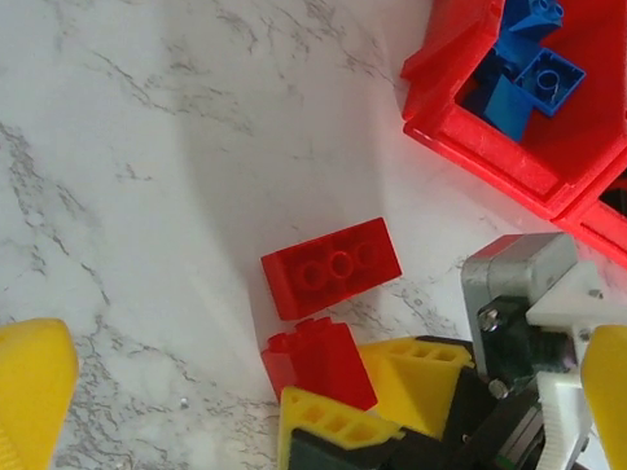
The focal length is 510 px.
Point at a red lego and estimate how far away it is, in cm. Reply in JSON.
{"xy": [318, 273], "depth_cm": 23.6}
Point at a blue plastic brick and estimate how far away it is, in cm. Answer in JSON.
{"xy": [534, 12], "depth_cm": 32.4}
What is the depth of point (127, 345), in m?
0.21
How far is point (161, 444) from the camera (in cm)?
20.5
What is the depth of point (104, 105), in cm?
22.8
